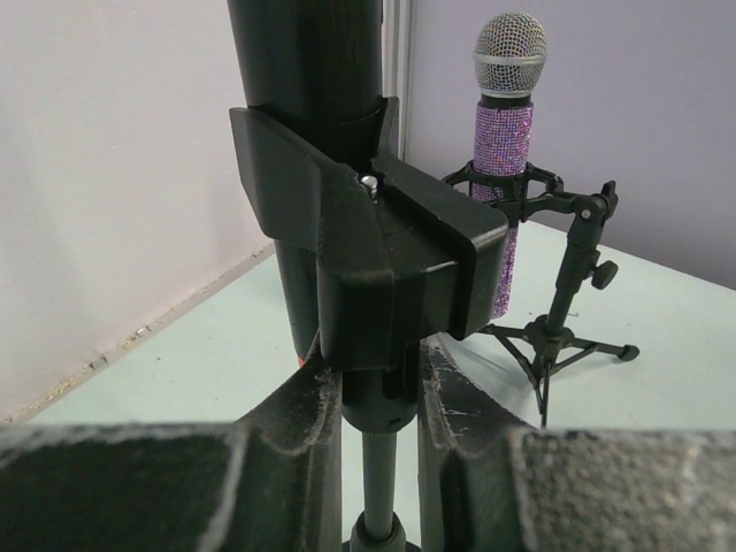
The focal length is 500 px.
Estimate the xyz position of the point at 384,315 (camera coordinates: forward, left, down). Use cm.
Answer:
(8.8, -0.3, 0.7)

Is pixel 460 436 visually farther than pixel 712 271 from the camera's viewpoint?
No

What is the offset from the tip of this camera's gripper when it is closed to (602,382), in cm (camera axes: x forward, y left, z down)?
(30.4, -21.4, 8.1)

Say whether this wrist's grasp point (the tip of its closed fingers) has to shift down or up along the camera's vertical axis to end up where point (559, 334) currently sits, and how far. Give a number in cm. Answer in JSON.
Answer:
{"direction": "down", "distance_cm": 2.9}

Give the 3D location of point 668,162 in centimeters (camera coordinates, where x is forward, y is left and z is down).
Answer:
(58.7, -37.1, -14.0)

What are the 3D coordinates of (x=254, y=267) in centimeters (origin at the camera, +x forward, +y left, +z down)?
(60.6, 13.6, -1.0)

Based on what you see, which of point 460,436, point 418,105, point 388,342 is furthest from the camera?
point 418,105

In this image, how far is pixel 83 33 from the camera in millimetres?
383

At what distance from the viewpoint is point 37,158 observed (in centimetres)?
38.6

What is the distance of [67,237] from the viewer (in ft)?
1.401

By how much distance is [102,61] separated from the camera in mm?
401

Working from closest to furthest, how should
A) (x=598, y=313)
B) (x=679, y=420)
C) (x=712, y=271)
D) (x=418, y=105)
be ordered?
(x=679, y=420) → (x=598, y=313) → (x=712, y=271) → (x=418, y=105)

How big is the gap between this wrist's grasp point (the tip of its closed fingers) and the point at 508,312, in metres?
0.407

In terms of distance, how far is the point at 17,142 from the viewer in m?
0.372

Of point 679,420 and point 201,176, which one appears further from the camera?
point 201,176

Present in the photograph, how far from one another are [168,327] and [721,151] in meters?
0.644

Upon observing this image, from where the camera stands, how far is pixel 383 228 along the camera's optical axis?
0.323 feet

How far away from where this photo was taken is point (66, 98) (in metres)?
0.389

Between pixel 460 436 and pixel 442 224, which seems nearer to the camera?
pixel 460 436

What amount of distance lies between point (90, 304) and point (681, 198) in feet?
2.209

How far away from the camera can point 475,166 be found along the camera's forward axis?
0.378 meters

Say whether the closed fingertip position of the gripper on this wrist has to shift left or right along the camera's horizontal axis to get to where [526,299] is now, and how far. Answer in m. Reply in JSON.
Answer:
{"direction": "right", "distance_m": 0.170}

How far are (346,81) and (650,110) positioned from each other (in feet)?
1.933

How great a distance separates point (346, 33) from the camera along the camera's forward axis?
4.44 inches

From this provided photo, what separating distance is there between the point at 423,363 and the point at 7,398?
45.8 centimetres

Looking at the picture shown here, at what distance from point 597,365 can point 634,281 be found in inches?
6.29

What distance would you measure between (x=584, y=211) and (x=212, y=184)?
0.380 metres
